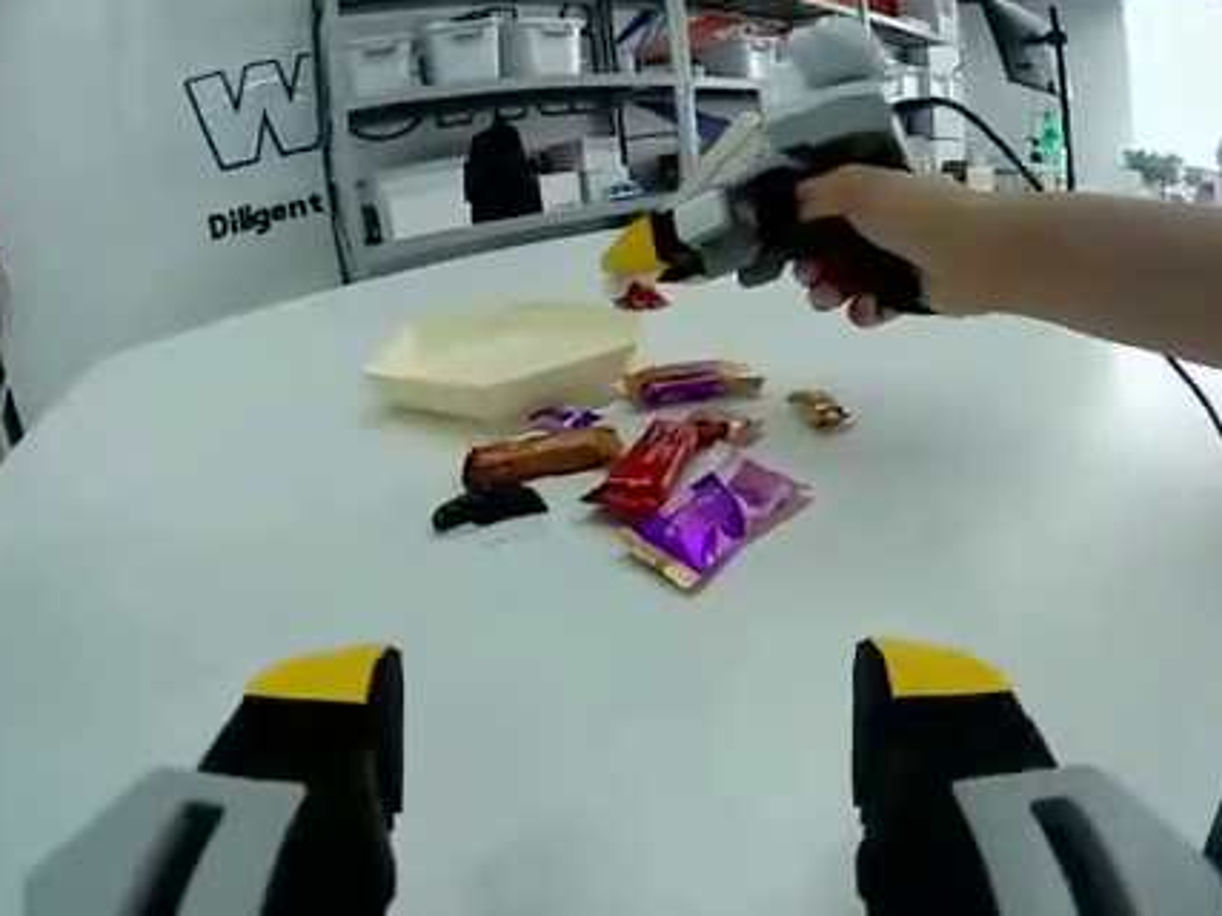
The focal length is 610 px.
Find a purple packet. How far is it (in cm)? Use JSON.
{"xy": [739, 499], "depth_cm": 25.1}
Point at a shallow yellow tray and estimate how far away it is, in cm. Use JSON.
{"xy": [525, 347], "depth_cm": 50.3}
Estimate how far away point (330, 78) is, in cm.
167.9
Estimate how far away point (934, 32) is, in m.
3.575
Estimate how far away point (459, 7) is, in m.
2.338
